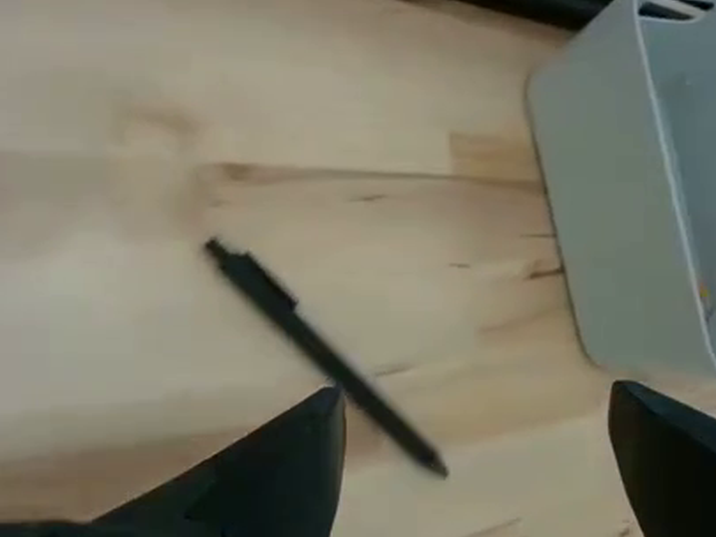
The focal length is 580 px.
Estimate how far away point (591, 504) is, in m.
0.316
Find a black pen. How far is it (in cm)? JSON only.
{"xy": [237, 265], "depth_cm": 22.2}
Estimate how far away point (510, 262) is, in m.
0.301
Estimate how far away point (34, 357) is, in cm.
18.9
